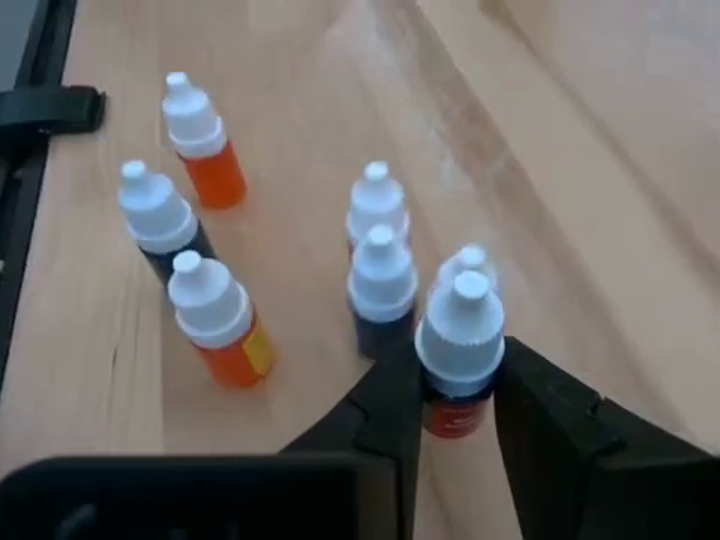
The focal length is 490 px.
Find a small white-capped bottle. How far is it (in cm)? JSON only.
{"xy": [218, 321], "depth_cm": 11.8}
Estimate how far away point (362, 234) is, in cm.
13.2
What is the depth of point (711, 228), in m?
0.18
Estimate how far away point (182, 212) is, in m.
0.13
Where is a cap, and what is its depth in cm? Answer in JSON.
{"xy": [381, 279], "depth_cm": 11.6}
